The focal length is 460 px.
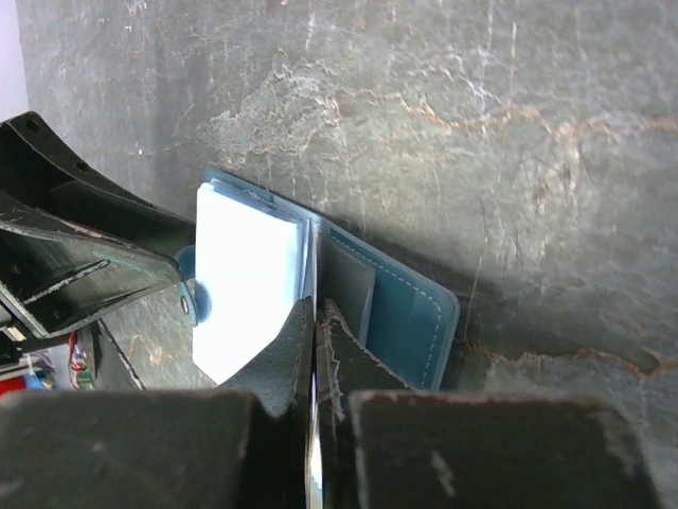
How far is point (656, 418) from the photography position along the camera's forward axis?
9.9cm

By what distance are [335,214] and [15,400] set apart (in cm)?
13.9

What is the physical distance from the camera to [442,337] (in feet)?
0.45

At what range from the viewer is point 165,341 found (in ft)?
1.09

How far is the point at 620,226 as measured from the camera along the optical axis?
0.10 meters

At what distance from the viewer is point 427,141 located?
0.13 metres

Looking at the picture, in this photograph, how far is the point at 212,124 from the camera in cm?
22.7

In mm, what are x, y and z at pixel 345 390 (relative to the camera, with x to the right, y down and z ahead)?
(1, 23, 76)

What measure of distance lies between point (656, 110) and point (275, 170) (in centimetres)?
13.4

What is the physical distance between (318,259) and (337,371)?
86 mm

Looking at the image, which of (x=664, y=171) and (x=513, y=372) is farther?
(x=513, y=372)

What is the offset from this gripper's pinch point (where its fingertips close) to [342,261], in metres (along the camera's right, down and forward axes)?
(0.009, -0.015, 0.011)

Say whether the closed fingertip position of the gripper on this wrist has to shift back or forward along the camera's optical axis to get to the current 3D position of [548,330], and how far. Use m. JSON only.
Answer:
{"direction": "back", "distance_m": 0.035}

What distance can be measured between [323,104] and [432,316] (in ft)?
0.27

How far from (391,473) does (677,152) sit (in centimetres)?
9.2

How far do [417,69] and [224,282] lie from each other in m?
0.13

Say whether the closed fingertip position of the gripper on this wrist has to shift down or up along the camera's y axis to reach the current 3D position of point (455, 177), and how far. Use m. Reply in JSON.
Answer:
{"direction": "up", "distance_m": 0.038}

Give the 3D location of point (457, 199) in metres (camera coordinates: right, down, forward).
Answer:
(0.032, -0.015, 0.128)

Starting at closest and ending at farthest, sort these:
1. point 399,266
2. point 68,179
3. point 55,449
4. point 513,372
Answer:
point 55,449
point 513,372
point 399,266
point 68,179

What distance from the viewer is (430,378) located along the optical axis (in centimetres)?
14.1

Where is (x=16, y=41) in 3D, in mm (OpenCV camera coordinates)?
(-472, -311, 646)

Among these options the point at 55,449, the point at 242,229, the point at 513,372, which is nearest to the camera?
the point at 55,449

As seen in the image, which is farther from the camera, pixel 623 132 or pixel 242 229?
pixel 242 229

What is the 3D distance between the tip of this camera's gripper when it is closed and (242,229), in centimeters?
6.7

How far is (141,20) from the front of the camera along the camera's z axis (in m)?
0.28

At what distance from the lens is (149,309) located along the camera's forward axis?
0.35 meters
